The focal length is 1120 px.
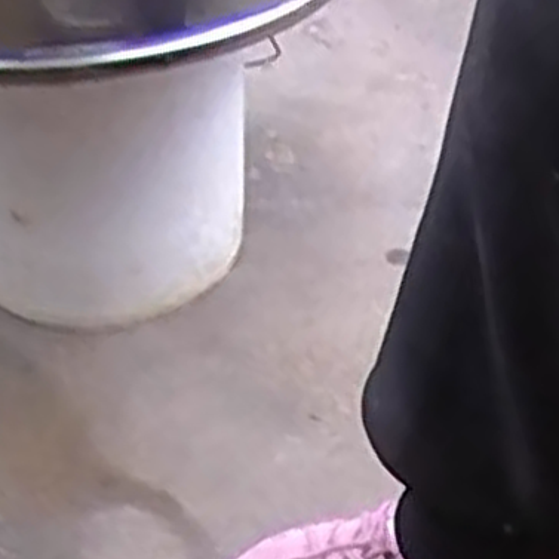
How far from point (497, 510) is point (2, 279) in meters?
0.456

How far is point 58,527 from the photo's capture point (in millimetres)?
689

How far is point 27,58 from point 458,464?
0.318 m

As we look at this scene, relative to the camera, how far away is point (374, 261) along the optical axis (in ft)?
2.887

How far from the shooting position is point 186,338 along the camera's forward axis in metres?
0.840

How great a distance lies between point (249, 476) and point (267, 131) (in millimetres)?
451

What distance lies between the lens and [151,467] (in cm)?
74.0

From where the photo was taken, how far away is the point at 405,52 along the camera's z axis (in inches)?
44.64

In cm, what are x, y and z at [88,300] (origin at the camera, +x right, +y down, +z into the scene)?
(-14.4, 1.6, 83.8)

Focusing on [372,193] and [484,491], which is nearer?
[484,491]

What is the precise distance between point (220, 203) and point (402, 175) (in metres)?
0.182

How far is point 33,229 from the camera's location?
0.804 m

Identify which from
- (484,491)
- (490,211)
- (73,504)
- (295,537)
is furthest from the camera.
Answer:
(73,504)

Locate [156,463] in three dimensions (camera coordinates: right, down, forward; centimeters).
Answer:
(-8.2, 12.2, 74.2)

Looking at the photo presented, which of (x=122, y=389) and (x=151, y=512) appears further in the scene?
(x=122, y=389)

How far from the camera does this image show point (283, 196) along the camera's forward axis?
98.6cm

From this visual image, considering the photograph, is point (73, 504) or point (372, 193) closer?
point (73, 504)

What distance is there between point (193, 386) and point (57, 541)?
162mm

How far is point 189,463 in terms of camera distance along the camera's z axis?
0.739 meters

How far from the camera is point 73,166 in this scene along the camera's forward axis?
2.552ft

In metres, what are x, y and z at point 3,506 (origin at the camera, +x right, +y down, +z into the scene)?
(-0.176, 0.145, 0.711)

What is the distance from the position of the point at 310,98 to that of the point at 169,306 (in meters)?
0.368

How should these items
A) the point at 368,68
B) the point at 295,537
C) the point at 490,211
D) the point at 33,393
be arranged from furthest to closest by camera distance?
the point at 368,68 > the point at 33,393 > the point at 295,537 > the point at 490,211
